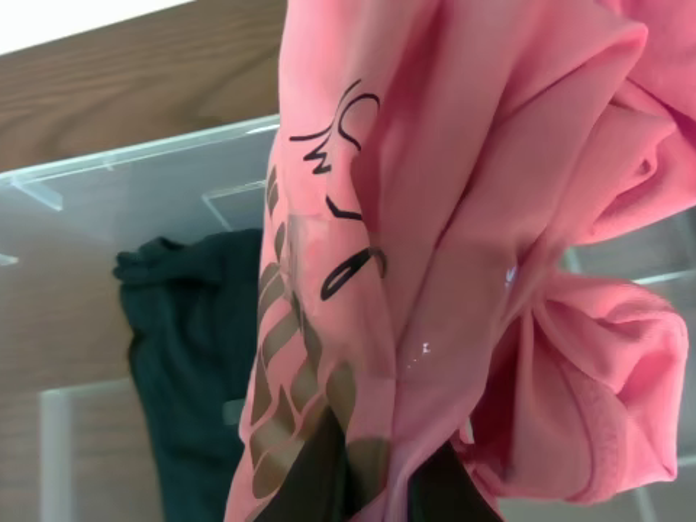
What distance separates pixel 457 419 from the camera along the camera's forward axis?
0.064 meters

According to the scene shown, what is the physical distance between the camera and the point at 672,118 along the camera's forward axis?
0.097 meters

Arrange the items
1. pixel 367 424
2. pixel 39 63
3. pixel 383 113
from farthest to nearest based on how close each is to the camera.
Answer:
1. pixel 39 63
2. pixel 383 113
3. pixel 367 424

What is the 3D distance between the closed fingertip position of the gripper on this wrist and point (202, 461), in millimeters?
191

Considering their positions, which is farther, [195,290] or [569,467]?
[195,290]

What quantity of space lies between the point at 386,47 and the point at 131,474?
0.849 feet

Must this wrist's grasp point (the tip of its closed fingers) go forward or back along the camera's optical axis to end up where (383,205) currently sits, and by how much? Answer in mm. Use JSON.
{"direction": "back", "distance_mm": 17}

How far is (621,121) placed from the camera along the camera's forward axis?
9.5 cm

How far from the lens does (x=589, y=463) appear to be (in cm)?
10.0

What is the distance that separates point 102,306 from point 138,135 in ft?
0.514

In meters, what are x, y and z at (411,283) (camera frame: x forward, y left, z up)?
(0.072, -0.010, -0.003)

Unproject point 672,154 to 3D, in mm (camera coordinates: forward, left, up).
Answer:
(99, -70, 23)

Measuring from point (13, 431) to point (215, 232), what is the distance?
0.131 metres

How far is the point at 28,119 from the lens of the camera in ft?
1.256

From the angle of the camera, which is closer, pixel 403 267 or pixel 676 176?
pixel 403 267

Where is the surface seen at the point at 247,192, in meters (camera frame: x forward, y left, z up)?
(0.236, 0.050, 0.034)

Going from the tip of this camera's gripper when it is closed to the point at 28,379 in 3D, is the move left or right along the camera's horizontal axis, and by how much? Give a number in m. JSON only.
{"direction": "left", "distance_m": 0.147}

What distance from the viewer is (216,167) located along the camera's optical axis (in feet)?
0.703

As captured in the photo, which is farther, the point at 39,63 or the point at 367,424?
the point at 39,63

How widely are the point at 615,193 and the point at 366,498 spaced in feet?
0.265

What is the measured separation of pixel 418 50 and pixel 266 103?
289 mm

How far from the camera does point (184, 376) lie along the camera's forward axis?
0.259 m

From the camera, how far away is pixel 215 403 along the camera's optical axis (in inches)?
10.02

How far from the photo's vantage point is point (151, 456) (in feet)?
0.850

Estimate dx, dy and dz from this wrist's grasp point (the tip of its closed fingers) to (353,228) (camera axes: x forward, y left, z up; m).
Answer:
(-0.020, 0.002, 0.039)

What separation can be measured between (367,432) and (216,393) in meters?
0.210

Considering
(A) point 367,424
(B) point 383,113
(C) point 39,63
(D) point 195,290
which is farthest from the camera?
(C) point 39,63
